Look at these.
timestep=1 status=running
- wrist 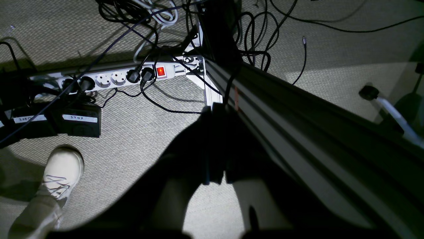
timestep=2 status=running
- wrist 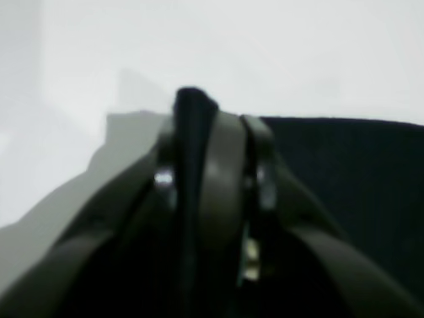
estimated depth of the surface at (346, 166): 15.2cm
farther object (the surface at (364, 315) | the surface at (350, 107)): the surface at (350, 107)
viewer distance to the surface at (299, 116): 15.3cm
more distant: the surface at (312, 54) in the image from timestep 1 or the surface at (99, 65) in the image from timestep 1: the surface at (312, 54) in the image from timestep 1
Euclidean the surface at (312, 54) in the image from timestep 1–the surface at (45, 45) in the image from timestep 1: 72.6cm
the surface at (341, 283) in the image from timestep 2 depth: 7.0cm
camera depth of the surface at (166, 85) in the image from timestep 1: 52.4cm
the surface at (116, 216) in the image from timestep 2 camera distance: 8.6cm
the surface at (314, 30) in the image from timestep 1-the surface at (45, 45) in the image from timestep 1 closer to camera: the surface at (45, 45) in the image from timestep 1
